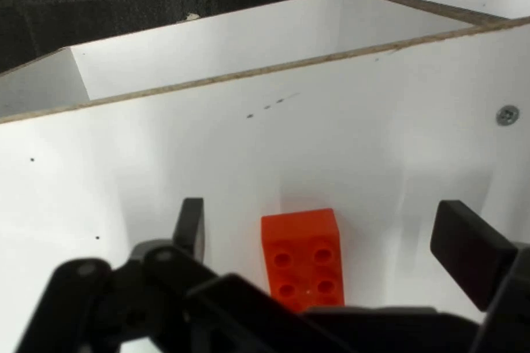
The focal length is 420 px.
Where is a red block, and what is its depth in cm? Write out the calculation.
Location: (303, 259)
Endpoints: (265, 265), (341, 257)
Apparent span = sqrt((341 - 265)**2 + (265 - 257)**2) = 76 px
Real span ~ 3.2 cm
Distance = focal length * real span / apparent span = 420 * 3.2 / 76 = 17.7 cm
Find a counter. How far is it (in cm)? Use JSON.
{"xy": [214, 154], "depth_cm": 17.9}
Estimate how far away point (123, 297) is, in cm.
11.0
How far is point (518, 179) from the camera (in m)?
0.178
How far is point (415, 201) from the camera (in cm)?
18.4
